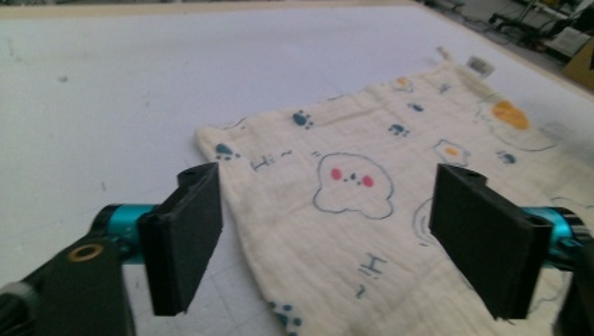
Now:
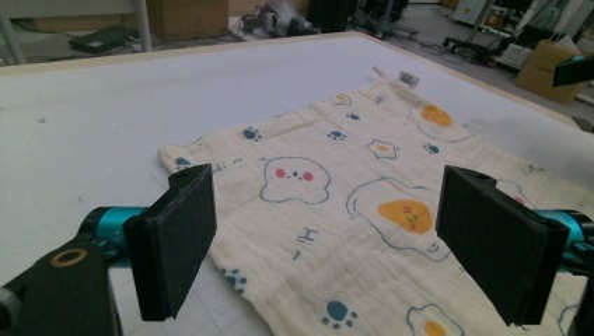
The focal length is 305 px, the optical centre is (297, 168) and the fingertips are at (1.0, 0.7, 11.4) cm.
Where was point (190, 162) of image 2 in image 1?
[232, 151]
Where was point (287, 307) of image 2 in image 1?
out of view
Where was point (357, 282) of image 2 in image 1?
[433, 334]
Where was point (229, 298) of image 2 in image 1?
out of view
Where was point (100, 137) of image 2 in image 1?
[128, 107]
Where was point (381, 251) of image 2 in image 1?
[459, 293]
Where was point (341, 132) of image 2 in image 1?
[403, 126]
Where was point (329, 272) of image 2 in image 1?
[402, 321]
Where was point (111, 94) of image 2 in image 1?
[141, 53]
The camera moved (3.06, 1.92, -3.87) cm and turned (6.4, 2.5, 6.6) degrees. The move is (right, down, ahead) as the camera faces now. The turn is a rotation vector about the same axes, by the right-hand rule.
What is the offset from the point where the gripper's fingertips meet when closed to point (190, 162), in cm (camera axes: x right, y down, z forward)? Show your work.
Match in image 1: (232, 151)
Lens distortion: small
Without the rotation = (232, 151) rotated by (-6.4, -2.5, -6.6) degrees = (218, 193)
Parallax in y = 193 − 162 = 31 px
Pixels from centre = 193 − 168 = 25 px
Depth = (focal length × move down − pixels from centre × move ahead) ÷ parallax = (305 × 1.92 − 25 × (-3.87)) ÷ 31 = (585.6 − (-96.75)) ÷ 31 = 682.35 ÷ 31 = 22.0 cm
Right of the camera = (x − centre x) × depth ÷ focal length = (190 − 297) × 22.0 ÷ 305 = -7.7 cm
Down from the camera = (y − centre y) × depth ÷ focal length = (162 − 168) × 22.0 ÷ 305 = -0.4 cm
Offset = (right, down, depth) − fingertips = (-7.7, -0.4, 22.0) − (1.0, 0.7, 11.4) = (-8.7, -1.1, 10.6) cm
Between the fingers? no
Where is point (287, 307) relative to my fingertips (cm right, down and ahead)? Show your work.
Match in image 1: out of view, so can't triangulate
Depth ≈ 15.2 cm
Right of the camera = (x − centre x) × depth ÷ focal length = (287 − 297) × 15.2 ÷ 305 = -0.5 cm
Down from the camera = (y − centre y) × depth ÷ focal length = (307 − 168) × 15.2 ÷ 305 = 6.9 cm
Offset = (right, down, depth) − fingertips = (-0.5, 6.9, 15.2) − (1.0, 0.7, 11.4) = (-1.5, 6.2, 3.8) cm
Between the fingers? no
